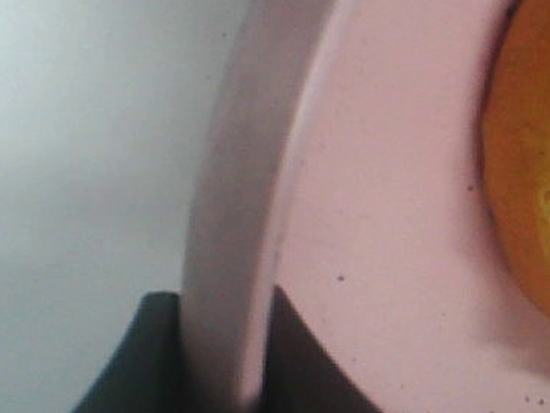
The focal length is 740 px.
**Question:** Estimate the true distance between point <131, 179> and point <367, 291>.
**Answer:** 9.3 cm

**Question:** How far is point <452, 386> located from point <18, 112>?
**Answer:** 12.2 cm

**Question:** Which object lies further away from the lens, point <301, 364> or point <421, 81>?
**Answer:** point <421, 81>

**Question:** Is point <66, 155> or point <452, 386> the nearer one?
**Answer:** point <452, 386>

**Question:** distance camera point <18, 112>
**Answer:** 18.6 cm

